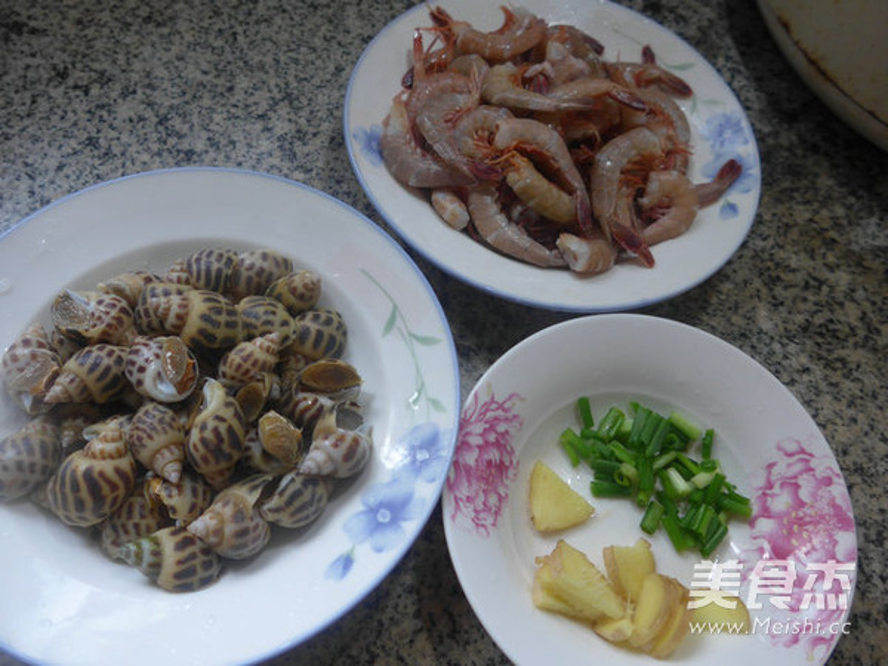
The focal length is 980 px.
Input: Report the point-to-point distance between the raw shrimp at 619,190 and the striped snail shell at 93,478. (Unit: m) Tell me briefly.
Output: approx 0.306 meters
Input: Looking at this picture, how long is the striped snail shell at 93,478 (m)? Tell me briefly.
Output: Roughly 0.041 meters at its longest.
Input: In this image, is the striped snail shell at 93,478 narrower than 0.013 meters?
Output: no
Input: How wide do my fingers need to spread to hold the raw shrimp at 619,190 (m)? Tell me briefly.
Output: Approximately 0.023 meters.
